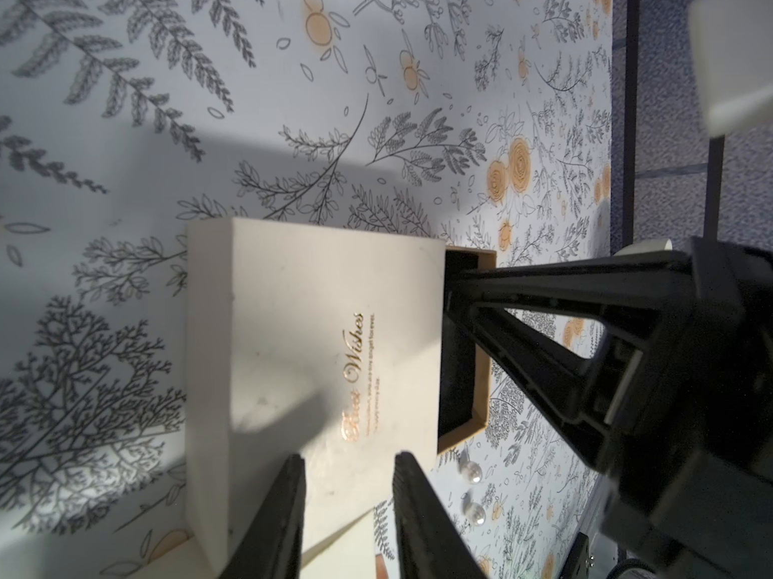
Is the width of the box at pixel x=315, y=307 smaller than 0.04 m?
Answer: No.
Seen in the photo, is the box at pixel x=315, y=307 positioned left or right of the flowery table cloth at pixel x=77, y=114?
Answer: Right.
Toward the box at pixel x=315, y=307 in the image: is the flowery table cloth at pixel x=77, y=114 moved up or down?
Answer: Down.
